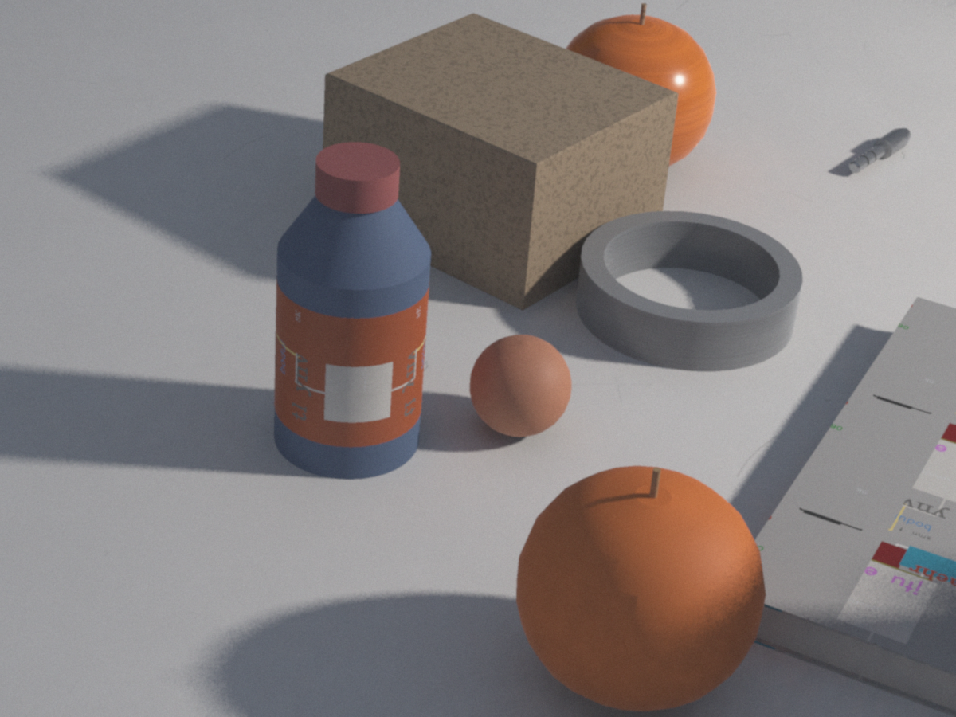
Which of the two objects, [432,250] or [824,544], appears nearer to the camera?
[824,544]

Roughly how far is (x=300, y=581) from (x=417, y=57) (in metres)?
0.30

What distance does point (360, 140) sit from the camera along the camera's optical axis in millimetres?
888

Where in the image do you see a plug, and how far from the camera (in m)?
(882, 149), 1.006 m

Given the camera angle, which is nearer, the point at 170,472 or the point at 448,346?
the point at 170,472

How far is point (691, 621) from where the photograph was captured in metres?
0.61

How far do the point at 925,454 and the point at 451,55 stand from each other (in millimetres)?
294

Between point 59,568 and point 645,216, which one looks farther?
point 645,216

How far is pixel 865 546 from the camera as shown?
0.71m

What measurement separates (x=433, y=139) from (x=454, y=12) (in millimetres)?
295

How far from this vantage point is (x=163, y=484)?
2.435 feet

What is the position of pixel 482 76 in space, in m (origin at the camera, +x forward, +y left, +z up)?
(0.895, -0.002, 0.126)

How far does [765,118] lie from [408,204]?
9.81 inches

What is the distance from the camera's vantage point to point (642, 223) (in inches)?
34.98

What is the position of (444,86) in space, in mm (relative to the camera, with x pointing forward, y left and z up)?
(883, 15, 120)

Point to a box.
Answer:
(507, 148)

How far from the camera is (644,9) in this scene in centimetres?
94.7

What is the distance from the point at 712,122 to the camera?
1.04 m

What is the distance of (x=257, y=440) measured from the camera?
2.527 ft
